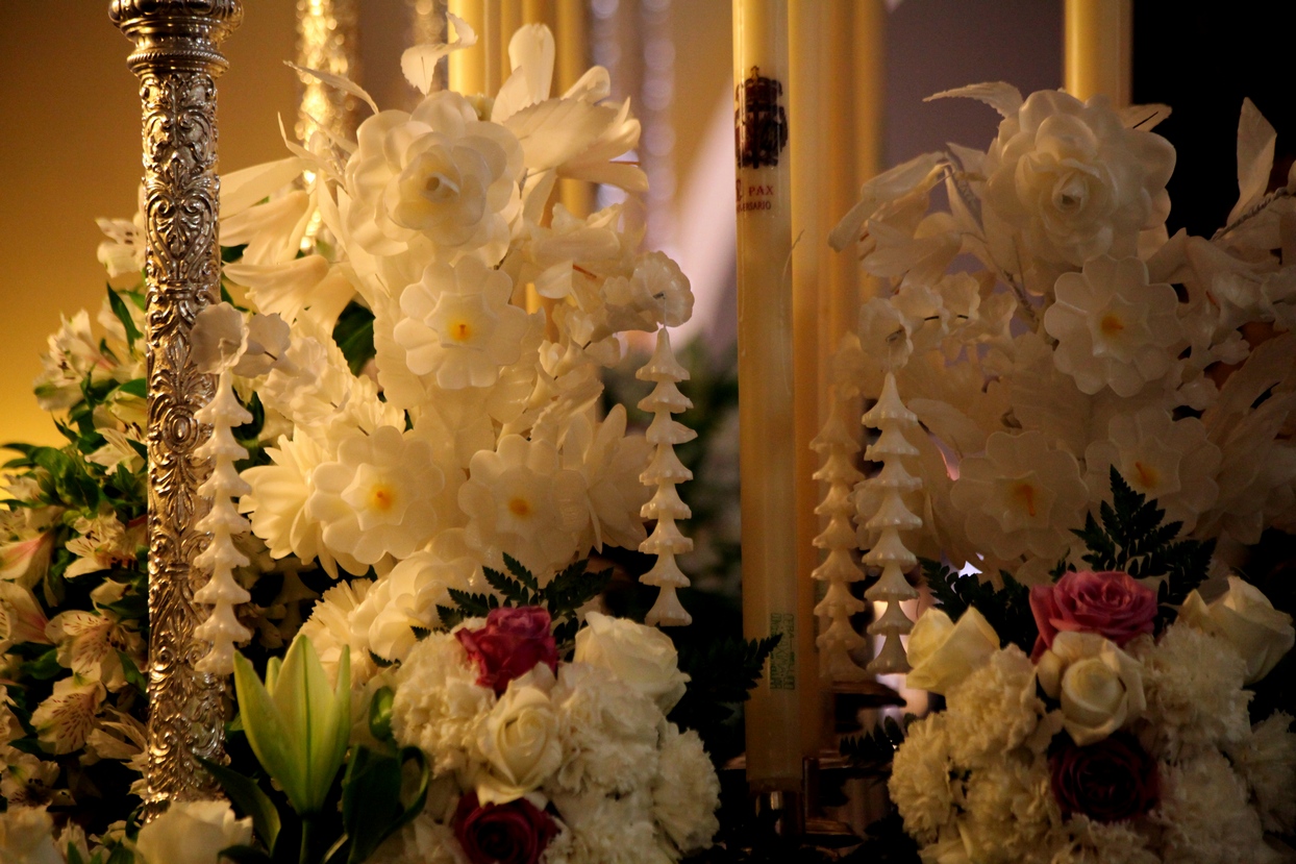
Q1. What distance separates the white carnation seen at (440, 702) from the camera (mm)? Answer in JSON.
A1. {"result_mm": 887}

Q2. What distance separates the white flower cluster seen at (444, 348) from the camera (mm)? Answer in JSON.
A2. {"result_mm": 1011}

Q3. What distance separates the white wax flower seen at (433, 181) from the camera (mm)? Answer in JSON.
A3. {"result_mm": 976}

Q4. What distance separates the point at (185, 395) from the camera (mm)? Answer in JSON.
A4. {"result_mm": 994}

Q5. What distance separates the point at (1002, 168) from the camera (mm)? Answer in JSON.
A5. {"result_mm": 1059}

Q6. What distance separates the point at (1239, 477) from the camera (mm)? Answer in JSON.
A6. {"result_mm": 1052}

